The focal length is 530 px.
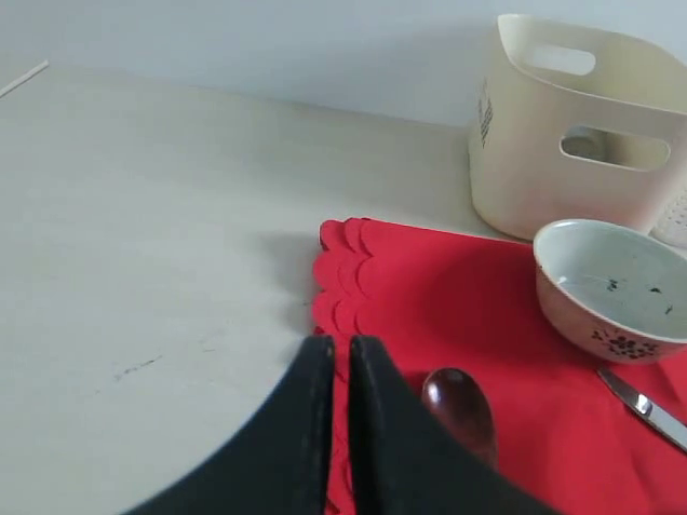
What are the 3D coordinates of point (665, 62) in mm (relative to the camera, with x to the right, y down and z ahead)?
(324, -197, 533)

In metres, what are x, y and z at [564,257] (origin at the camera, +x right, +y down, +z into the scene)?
(0.172, 0.000, 0.417)

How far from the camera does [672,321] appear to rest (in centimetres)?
38.8

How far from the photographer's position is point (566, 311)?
34.9 centimetres

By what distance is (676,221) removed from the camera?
1.655 feet

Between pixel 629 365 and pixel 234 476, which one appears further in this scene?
pixel 629 365

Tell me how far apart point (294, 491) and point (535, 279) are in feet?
1.260

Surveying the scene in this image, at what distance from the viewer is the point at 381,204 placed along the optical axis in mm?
499

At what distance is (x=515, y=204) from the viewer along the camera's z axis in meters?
0.462

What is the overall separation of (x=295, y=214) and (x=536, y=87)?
0.219m

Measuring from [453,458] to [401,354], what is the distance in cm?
27.8

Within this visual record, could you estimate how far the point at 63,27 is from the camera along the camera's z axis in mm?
621

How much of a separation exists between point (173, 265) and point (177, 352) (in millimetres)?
84

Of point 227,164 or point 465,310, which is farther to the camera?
point 227,164

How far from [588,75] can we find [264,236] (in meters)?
0.427

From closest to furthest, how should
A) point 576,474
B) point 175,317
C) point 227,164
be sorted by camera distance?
point 576,474 < point 175,317 < point 227,164

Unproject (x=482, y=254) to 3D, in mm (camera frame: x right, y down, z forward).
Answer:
(110, -3, 424)

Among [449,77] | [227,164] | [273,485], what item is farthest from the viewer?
[449,77]

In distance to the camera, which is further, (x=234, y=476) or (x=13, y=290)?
(x=13, y=290)

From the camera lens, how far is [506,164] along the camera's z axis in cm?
45.4

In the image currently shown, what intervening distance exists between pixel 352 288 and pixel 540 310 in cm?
13.9

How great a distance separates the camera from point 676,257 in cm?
39.8

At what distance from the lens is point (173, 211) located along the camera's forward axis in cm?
44.4
